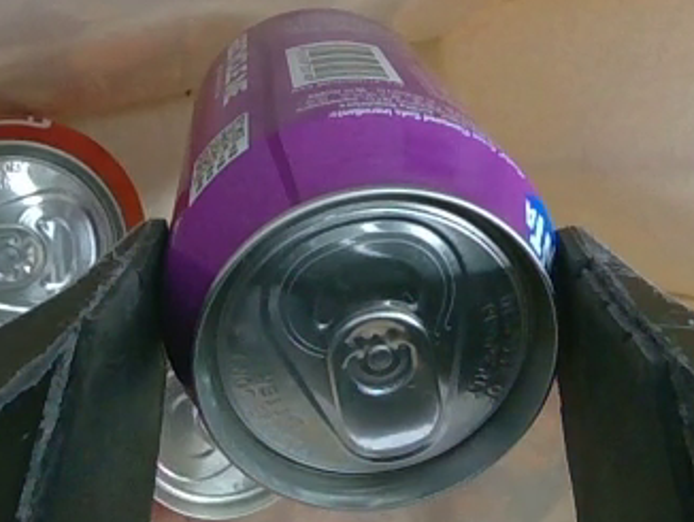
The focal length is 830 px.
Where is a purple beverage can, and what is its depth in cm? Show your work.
Location: (362, 341)
Edge pixels: (167, 259), (548, 259)
Apparent span = 548 - 167 = 381 px
Actual span ≈ 5.6 cm
Distance from the camera = focal length × actual span / apparent span = 830 × 5.6 / 381 = 12.2 cm
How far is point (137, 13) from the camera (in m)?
0.225
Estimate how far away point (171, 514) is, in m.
0.253
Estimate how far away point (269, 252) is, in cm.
11.3
